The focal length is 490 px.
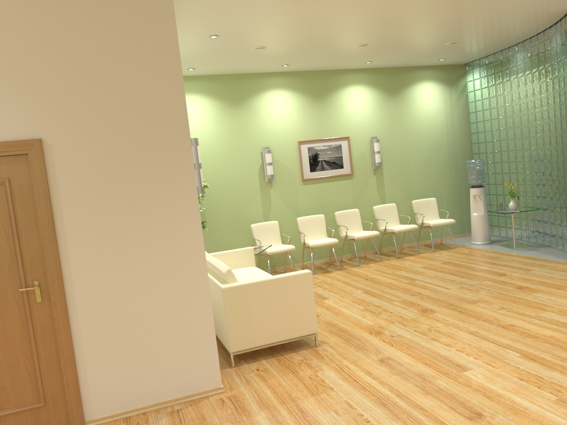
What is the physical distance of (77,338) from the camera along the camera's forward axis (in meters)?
3.57

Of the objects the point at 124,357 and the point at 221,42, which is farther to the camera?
the point at 221,42

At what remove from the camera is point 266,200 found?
8.30 meters

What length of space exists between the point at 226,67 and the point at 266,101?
1.02 metres

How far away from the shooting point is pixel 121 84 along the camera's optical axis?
359 cm

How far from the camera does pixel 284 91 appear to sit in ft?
27.3

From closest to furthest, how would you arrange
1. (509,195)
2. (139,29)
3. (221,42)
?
(139,29)
(221,42)
(509,195)

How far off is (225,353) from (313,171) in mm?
4435

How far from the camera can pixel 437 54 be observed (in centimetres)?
829

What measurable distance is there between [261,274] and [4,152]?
10.5 ft

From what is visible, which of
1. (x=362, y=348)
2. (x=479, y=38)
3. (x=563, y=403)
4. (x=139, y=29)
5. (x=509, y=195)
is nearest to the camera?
(x=563, y=403)

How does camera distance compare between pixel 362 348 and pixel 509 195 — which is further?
pixel 509 195

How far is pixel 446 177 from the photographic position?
9.52 metres

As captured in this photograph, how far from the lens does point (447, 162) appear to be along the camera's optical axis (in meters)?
9.51

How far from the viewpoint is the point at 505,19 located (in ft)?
21.2

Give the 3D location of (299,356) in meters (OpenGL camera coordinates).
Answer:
(0.15, -1.32, -4.52)

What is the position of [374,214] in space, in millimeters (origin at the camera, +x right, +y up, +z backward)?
(1663, -36, -9020)

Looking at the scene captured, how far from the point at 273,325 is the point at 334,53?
4.51 meters

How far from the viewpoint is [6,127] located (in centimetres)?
335

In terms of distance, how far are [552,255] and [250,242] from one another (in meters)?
4.66

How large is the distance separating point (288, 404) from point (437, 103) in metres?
7.34

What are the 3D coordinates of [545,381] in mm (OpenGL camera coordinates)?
(1887, -1218, -3535)
